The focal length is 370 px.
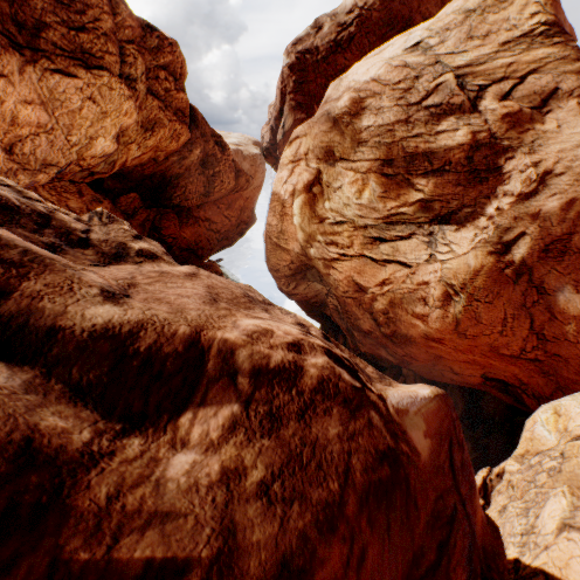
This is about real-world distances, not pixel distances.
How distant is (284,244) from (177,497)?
78.0 feet

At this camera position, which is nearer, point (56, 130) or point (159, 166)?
point (56, 130)

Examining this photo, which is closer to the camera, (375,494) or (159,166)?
(375,494)

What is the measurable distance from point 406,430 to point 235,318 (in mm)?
3377

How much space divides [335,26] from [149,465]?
51375mm

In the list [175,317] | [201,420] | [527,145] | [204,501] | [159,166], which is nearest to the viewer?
[204,501]

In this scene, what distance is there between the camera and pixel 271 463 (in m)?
4.82

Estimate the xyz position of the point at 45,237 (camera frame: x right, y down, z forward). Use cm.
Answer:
(-500, -108, 758)

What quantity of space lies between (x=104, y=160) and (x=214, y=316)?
2629 centimetres

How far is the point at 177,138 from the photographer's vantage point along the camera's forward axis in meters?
31.5

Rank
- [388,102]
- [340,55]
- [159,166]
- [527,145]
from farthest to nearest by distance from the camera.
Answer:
[340,55], [159,166], [388,102], [527,145]

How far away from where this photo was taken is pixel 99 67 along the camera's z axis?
23912 mm

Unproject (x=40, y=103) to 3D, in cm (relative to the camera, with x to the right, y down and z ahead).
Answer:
(-1568, -1176, 2275)

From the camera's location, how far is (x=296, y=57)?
43.6 metres

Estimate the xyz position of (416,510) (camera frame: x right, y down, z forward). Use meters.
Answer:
(1.86, 3.21, 5.72)

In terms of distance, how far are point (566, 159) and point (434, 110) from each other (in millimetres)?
7632

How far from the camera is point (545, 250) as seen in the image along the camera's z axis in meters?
19.4

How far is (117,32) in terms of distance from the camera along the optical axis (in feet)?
83.3

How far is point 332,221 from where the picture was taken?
2479cm

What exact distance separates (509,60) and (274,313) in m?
25.1

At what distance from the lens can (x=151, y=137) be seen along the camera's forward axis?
29.8 m

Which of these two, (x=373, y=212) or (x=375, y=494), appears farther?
(x=373, y=212)

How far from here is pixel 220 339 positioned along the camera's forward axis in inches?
218
